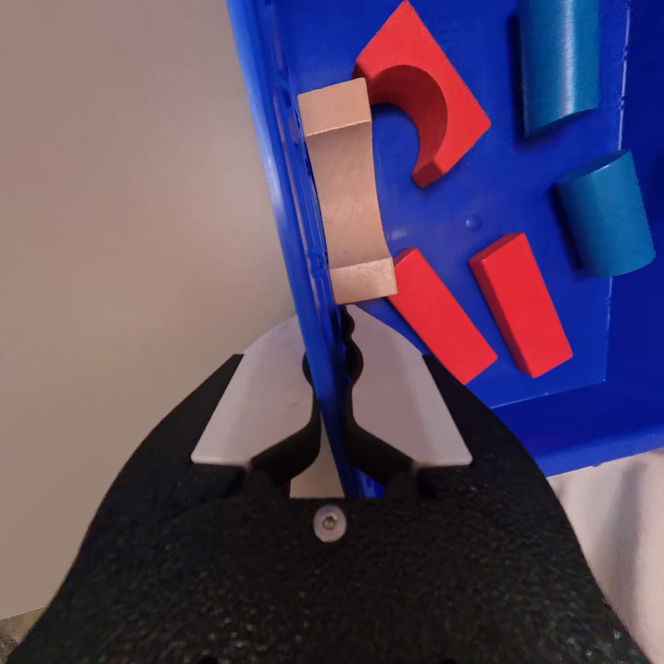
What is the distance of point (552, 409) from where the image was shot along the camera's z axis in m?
0.188

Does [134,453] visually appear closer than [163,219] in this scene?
Yes

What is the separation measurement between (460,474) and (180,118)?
19.1 cm

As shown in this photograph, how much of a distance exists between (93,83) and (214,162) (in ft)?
0.199

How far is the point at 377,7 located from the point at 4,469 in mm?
333

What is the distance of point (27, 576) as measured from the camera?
200mm

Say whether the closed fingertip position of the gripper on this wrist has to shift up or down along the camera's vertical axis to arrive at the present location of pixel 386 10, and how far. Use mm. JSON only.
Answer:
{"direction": "up", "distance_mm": 138}

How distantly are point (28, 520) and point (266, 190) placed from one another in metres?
0.269

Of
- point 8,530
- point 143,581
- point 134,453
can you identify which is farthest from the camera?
point 8,530

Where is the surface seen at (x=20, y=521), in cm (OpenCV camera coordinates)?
(-21.0, 12.8, 18.8)

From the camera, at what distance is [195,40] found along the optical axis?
13.3 cm

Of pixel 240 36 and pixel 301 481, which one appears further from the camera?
pixel 301 481

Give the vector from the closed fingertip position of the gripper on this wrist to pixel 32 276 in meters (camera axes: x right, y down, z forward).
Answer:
(-0.163, -0.020, 0.008)

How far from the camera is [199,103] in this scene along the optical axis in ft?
0.460

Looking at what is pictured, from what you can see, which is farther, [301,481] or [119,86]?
[301,481]

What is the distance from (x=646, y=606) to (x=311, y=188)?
0.343m

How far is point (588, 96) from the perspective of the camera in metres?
0.123

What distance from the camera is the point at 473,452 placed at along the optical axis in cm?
6.5

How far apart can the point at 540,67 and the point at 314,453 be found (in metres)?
0.188

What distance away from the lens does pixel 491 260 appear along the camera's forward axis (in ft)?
0.500

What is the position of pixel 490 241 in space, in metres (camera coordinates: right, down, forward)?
(0.093, -0.053, 0.164)

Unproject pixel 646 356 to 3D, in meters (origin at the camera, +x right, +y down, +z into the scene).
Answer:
(0.195, 0.015, 0.173)

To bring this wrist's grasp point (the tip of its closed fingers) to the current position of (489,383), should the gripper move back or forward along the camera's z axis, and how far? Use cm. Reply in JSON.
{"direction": "forward", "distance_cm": 4.9}

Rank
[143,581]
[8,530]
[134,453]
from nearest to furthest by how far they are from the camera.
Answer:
[143,581]
[134,453]
[8,530]

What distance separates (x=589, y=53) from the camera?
0.120 m

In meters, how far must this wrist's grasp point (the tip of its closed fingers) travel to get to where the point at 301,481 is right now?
0.137

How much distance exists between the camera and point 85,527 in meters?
0.195
